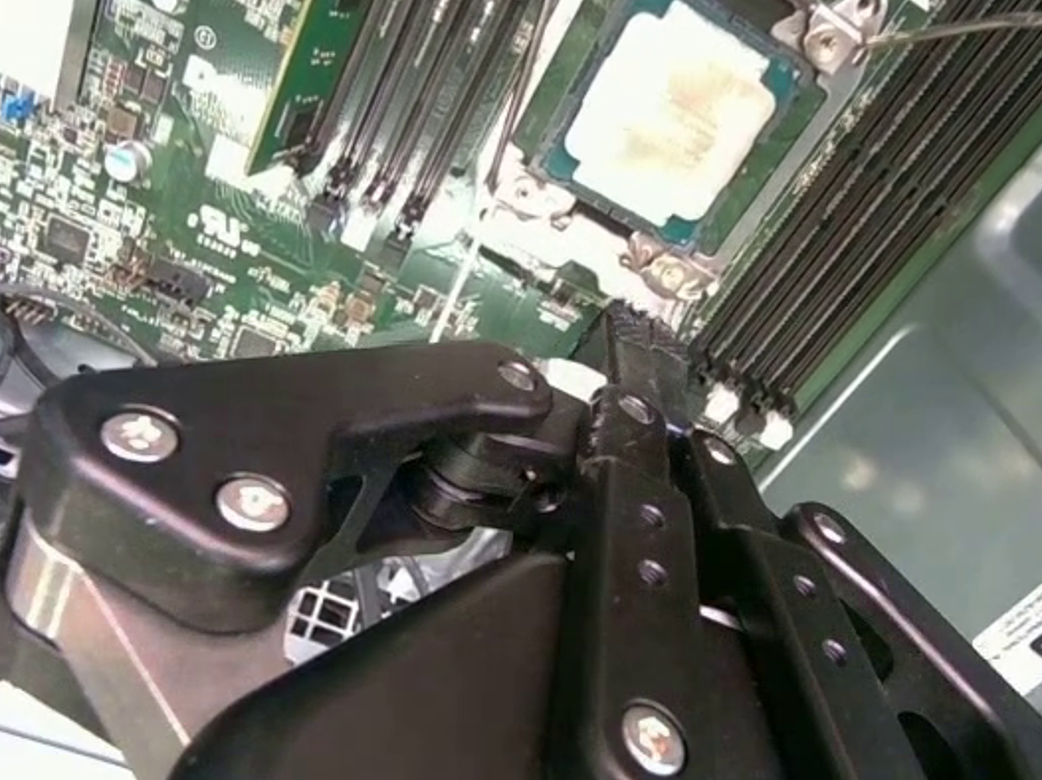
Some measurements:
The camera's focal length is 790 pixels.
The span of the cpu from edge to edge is 0.046 m.
